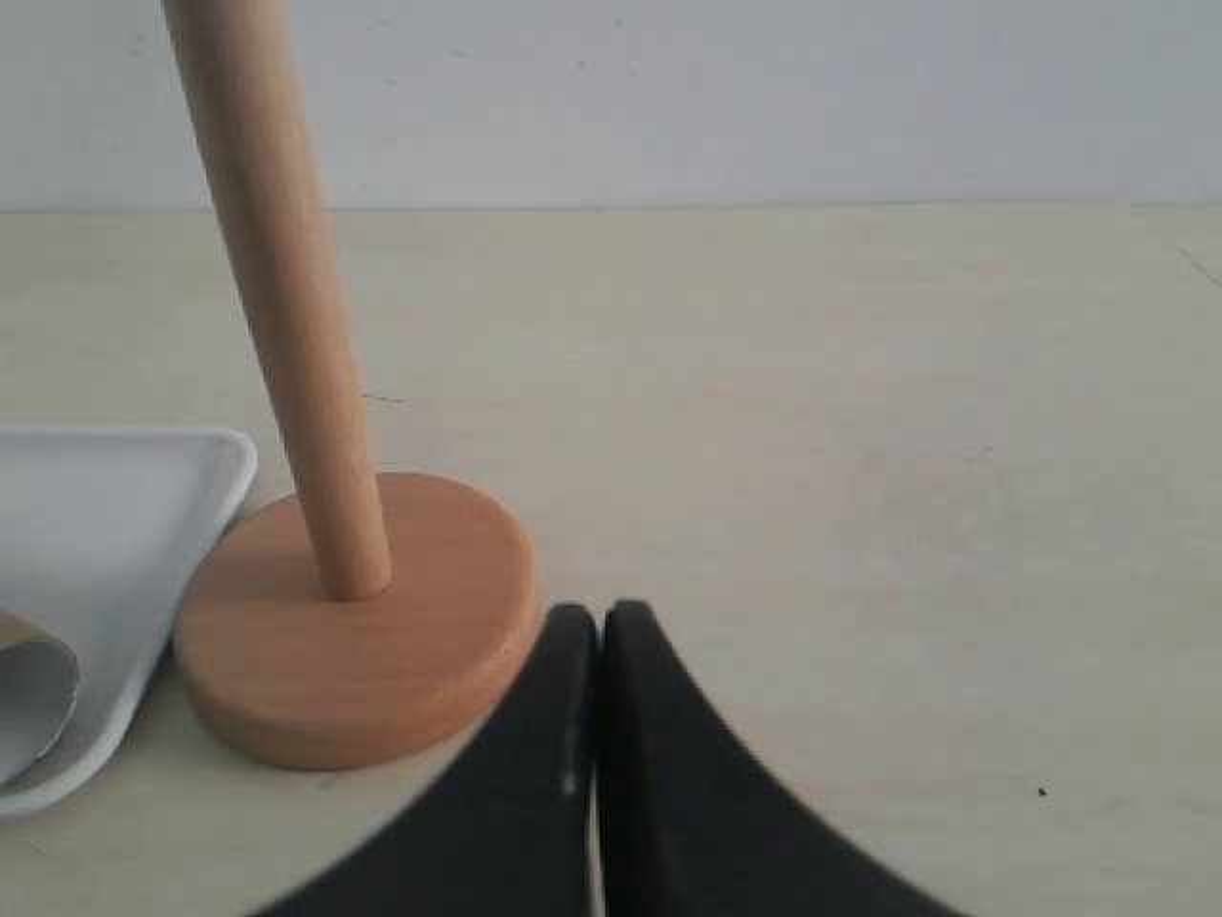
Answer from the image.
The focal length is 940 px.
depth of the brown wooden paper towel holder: 319 mm.
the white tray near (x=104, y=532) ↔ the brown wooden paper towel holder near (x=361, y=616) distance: 142 mm.
